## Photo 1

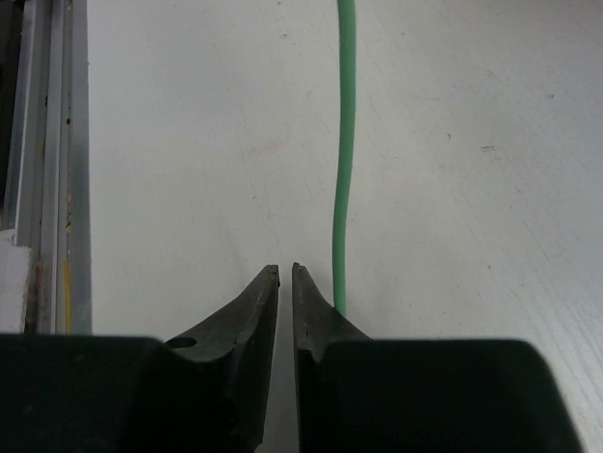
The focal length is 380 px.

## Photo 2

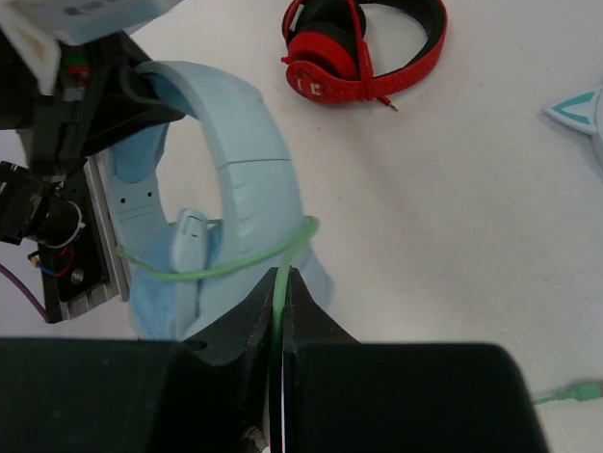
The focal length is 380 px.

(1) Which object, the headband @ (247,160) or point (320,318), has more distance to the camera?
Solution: The headband @ (247,160)
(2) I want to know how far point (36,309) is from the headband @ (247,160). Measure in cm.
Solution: ~47.0 centimeters
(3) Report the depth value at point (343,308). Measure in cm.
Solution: ~38.0 centimeters
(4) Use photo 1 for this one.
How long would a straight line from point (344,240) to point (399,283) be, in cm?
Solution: ~3.0 centimeters
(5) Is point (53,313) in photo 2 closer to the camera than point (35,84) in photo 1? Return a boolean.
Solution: False
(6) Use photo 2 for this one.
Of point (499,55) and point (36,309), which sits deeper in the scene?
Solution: Point (36,309)
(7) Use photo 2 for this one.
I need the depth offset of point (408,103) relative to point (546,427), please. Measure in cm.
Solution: ~12.7 centimeters
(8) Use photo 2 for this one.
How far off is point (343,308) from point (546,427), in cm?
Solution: ~19.4 centimeters
